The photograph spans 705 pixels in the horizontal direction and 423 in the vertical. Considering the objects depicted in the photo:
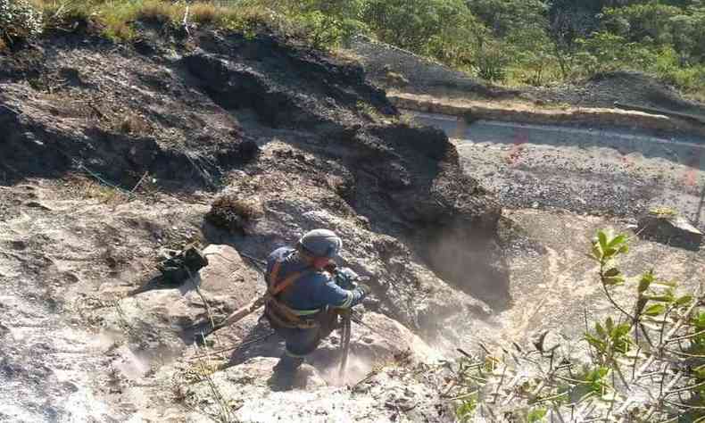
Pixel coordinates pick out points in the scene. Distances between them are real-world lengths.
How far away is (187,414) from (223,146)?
16.5 ft

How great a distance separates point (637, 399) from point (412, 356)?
3027mm

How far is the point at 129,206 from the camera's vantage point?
8.03 meters

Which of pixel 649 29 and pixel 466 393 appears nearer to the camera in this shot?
pixel 466 393

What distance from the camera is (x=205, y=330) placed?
6648 millimetres

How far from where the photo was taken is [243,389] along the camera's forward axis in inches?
225

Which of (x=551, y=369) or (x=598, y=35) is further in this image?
(x=598, y=35)

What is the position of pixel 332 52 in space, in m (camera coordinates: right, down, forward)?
(-0.34, -2.68, 12.59)

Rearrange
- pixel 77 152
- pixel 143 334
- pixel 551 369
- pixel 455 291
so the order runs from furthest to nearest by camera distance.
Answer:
pixel 455 291, pixel 77 152, pixel 143 334, pixel 551 369

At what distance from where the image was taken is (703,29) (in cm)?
2541

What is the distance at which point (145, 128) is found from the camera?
30.7 ft

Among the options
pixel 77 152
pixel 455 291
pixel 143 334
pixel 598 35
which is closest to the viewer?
pixel 143 334

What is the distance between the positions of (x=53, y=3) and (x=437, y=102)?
365 inches

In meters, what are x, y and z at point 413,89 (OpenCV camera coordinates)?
(1.47, -2.93, 17.97)

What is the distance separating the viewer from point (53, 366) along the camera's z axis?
210 inches

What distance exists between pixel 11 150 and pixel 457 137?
34.4 feet

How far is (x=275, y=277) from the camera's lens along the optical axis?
19.3 ft

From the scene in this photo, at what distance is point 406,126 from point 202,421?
24.6 feet

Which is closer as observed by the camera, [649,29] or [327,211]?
[327,211]

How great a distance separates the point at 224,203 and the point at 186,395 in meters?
3.26

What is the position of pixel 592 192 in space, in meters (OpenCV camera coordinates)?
(4.84, -0.39, 15.11)

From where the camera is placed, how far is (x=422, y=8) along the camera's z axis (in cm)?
2217

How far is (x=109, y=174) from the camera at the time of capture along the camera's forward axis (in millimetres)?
8594
